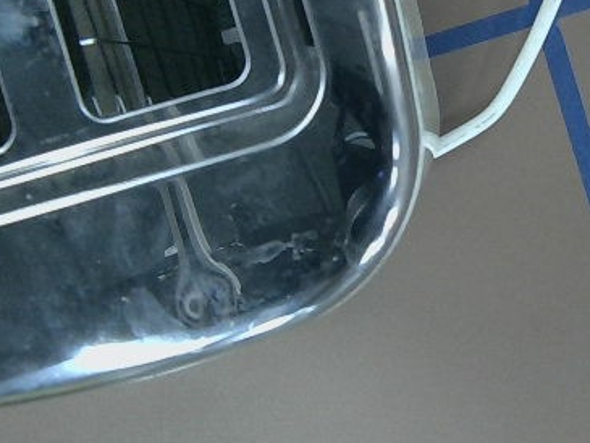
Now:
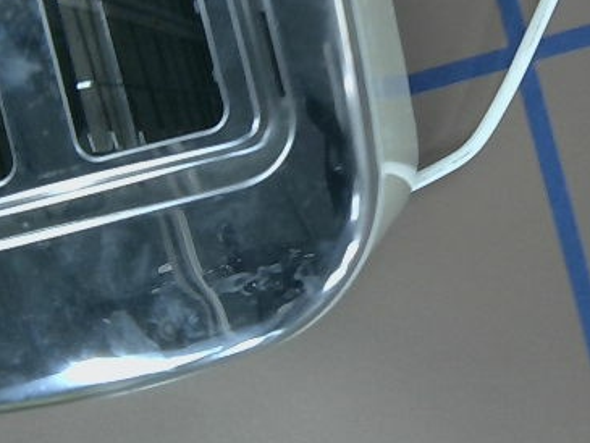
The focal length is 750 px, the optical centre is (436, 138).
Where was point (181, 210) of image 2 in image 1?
[203, 174]
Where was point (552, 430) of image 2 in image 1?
[587, 403]
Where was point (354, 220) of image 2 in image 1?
moved
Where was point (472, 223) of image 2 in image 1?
[498, 191]
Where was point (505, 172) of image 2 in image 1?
[530, 136]
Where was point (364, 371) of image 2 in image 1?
[389, 348]
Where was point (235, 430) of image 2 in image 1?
[256, 414]
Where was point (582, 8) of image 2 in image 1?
out of view
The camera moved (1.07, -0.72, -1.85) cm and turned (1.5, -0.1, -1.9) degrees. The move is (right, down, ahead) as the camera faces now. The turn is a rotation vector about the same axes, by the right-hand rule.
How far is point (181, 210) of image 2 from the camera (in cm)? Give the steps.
Same point in image 1: (203, 174)
Lens distortion: small
Without the rotation = (203, 174) rotated by (-1.5, 0.1, 1.9) degrees = (203, 186)
Parallax in y = 186 - 210 = -24 px
Pixels from centre = 186 - 138 = 48 px
Depth = (focal length × move down - pixels from centre × move ahead) / parallax = (750 × (-0.72) - 48 × (-1.85)) / (-24) = (-540 - (-88.8)) / (-24) = -451.2 / (-24) = 18.8 cm
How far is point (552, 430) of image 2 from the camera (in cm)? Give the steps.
Same point in image 1: (587, 403)
Lens distortion: small
Without the rotation = (587, 403) rotated by (-1.5, 0.1, 1.9) degrees = (581, 430)
Parallax in x = 581 - 552 = 29 px
Pixels from centre = 581 - 436 = 145 px
Depth = (focal length × move right - pixels from centre × move ahead) / parallax = (750 × 1.07 - 145 × (-1.85)) / 29 = (802.5 - (-268.25)) / 29 = 1070.75 / 29 = 36.9 cm
